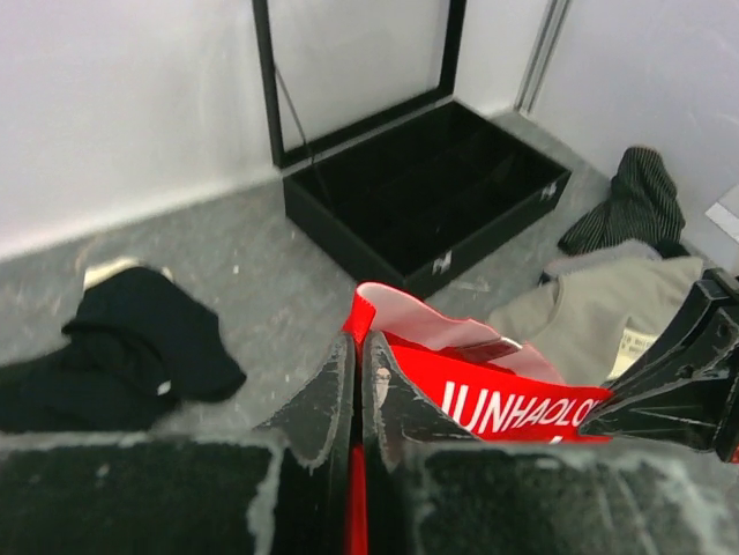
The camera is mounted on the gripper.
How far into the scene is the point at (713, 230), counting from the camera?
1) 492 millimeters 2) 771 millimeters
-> 2)
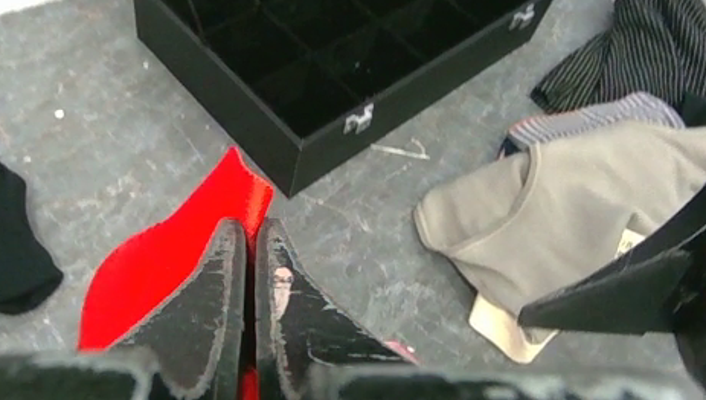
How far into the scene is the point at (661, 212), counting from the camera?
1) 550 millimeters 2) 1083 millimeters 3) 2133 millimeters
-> 1)
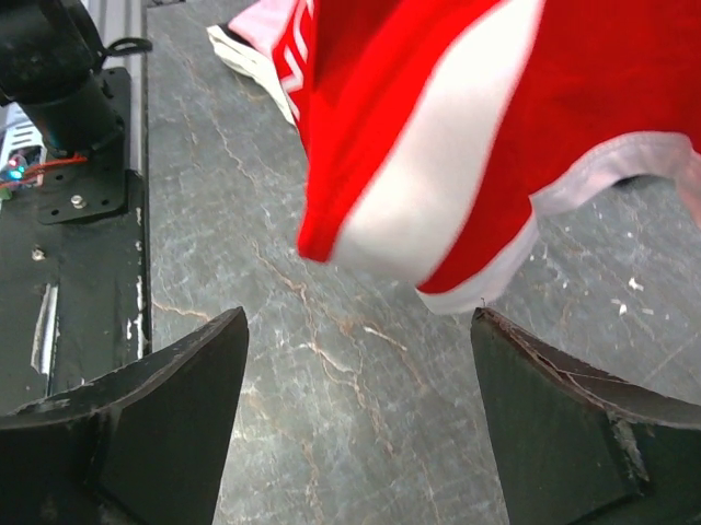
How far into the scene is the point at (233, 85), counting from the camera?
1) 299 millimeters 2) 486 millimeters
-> 2)
